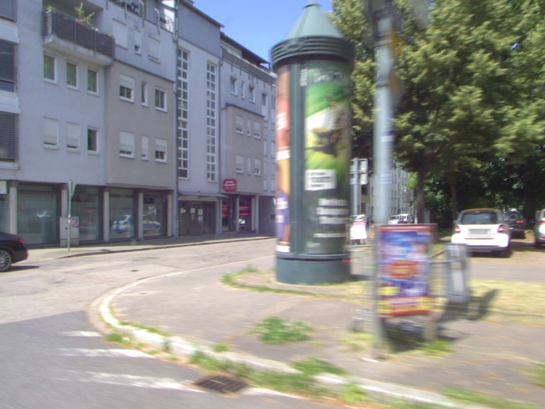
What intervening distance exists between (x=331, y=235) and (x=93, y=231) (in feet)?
55.5

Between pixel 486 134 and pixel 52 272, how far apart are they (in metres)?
15.4

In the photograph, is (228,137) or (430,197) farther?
(430,197)

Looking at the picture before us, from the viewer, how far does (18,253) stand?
1268 centimetres

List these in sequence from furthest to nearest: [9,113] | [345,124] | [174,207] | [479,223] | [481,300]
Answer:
[174,207], [9,113], [479,223], [345,124], [481,300]

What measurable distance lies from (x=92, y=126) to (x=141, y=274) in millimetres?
11677

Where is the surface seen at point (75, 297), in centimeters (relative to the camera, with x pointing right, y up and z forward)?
(-385, -176, 836)

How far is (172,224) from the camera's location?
25.9m

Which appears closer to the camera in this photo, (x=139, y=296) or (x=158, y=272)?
(x=139, y=296)

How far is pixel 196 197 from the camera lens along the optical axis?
2782 cm

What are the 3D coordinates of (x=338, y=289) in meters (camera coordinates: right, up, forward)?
(1.14, -1.41, 7.39)

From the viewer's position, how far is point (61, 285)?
31.8ft

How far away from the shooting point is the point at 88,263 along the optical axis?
14.1 m

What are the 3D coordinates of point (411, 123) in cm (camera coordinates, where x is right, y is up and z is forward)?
(542, 304, 1707)

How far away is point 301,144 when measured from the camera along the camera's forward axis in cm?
794

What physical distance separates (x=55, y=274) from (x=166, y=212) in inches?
565

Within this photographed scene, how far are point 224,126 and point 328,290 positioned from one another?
24591 millimetres

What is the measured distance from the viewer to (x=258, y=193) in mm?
33733

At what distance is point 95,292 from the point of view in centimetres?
898

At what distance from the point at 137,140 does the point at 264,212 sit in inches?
682

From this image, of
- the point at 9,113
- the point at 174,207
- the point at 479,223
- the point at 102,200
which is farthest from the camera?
the point at 174,207

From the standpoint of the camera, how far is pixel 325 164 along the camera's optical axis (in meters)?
7.96

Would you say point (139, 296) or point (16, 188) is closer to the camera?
point (139, 296)
